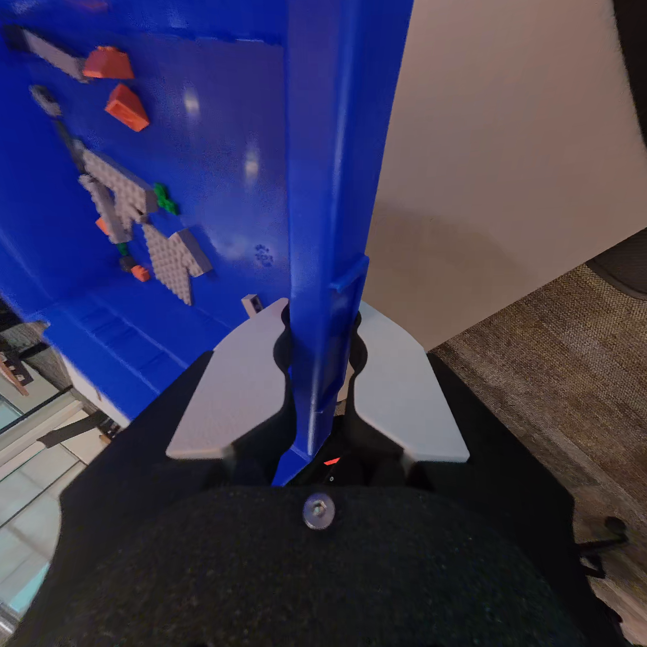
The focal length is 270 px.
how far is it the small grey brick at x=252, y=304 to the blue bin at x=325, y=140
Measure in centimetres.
13.8
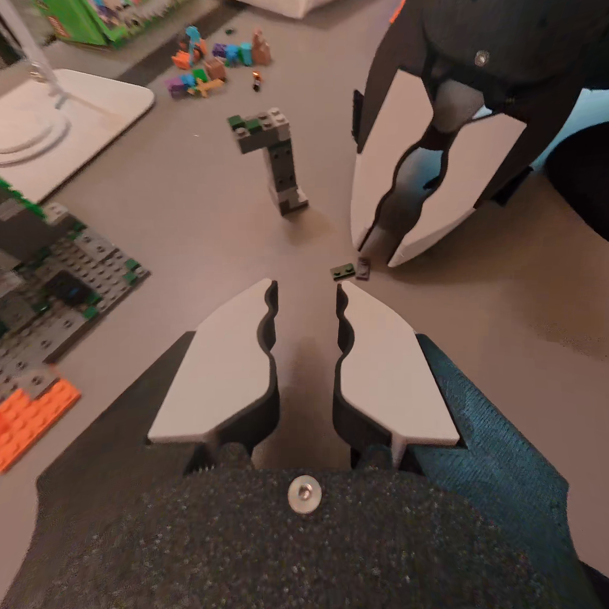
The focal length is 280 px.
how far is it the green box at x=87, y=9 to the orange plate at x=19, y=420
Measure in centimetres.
44.0
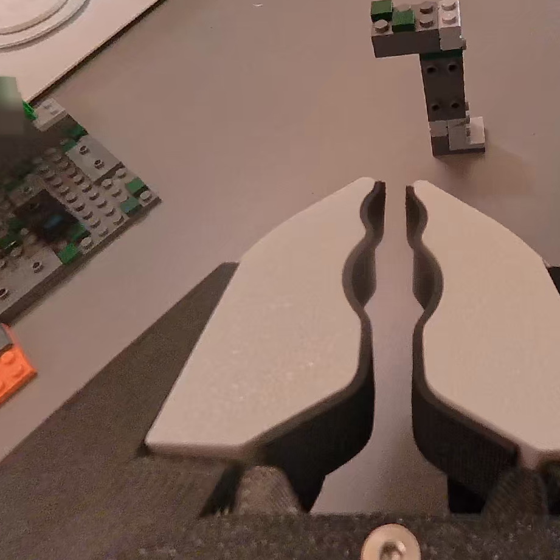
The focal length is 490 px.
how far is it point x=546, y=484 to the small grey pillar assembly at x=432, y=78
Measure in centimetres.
15.5
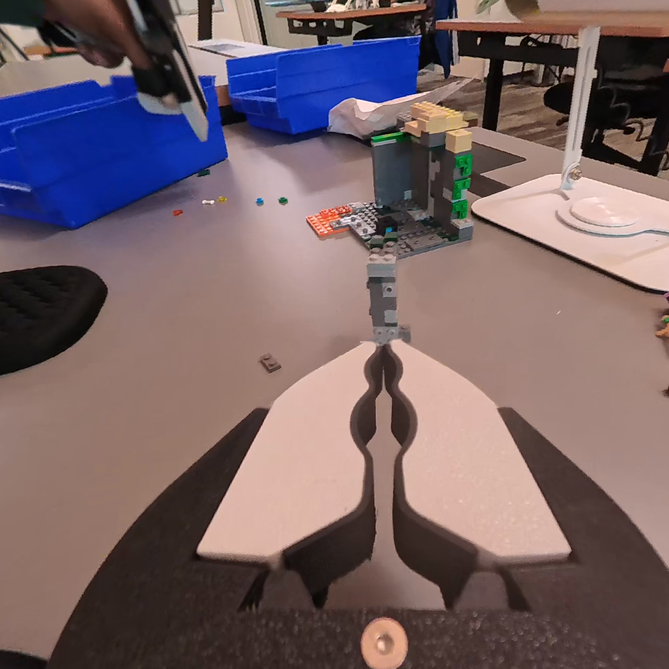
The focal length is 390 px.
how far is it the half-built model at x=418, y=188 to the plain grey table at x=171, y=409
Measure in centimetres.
31.8
